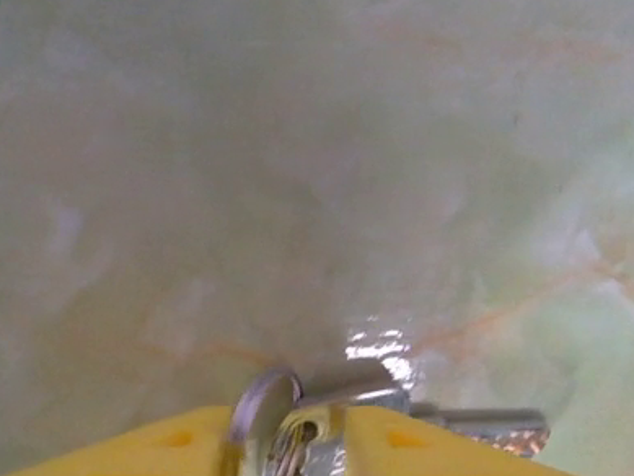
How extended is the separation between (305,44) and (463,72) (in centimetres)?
2.4

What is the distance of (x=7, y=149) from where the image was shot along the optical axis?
0.07m

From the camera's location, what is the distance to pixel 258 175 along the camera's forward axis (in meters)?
0.08

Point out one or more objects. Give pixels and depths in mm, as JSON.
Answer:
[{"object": "key", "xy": [486, 427], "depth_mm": 114}, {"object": "table", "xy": [168, 100], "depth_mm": 77}]

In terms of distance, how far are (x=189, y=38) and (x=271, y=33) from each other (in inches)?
0.40

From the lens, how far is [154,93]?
0.250ft

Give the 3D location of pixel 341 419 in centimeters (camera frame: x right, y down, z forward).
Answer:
(0.4, 2.8, 10.1)

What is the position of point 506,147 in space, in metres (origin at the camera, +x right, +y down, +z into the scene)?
(0.028, -0.013, 0.096)

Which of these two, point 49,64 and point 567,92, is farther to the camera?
point 567,92

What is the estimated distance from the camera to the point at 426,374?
0.11 metres

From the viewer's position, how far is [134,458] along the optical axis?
73 mm

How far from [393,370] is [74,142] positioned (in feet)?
0.20

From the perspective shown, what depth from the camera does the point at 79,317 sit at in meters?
0.08

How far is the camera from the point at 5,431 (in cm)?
8.5

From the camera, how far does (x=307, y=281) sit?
0.303 ft

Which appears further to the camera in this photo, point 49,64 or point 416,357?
point 416,357
